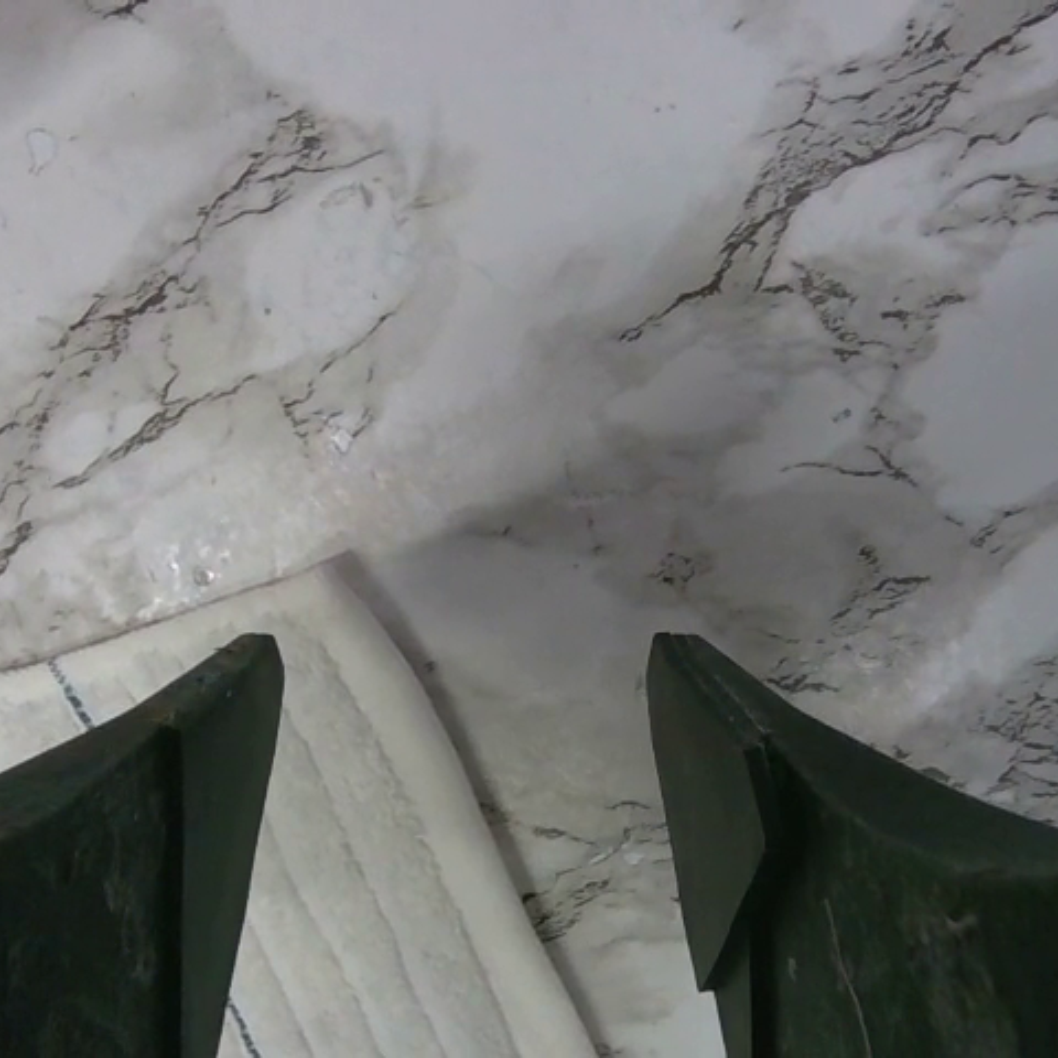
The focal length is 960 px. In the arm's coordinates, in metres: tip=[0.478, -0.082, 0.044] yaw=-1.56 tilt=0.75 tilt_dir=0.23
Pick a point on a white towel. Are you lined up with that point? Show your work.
White towel: at (395, 968)
Going straight down, the gripper lands at: (499, 613)
Gap right in the image ≈ -0.023 m
Gap up in the image ≈ -0.076 m
Image right, in the arm's axes = (cos(yaw), sin(yaw)) = (cos(-1.56), sin(-1.56)) = (0.011, -1.000)
Image up, in the arm's axes = (-sin(yaw), cos(yaw)) = (1.000, 0.011)
Move = gap right * image right + gap up * image up = -0.023 * (0.011, -1.000) + (-0.076) * (1.000, 0.011) = (-0.076, 0.022) m
Target = tip + move = (0.478, -0.082) + (-0.076, 0.022) = (0.402, -0.060) m
Length of the move = sqrt((-0.076)^2 + 0.022^2) = 0.079 m
Lined up (within 0.02 m)? 0.079 >= 0.02, so no
